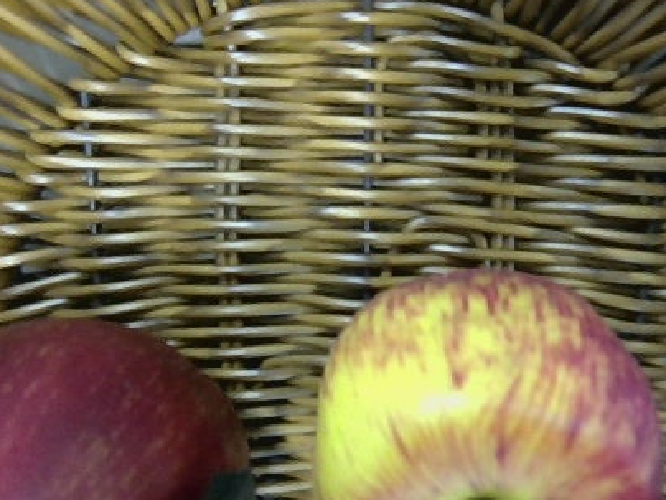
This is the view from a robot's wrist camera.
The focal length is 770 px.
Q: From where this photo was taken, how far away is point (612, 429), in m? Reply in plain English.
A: I'd say 0.129 m.
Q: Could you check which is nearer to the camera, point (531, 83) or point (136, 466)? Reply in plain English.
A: That's point (136, 466).
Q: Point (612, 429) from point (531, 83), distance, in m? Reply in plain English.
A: Just about 0.089 m.
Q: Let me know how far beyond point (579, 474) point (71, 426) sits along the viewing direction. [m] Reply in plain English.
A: Just about 0.022 m.
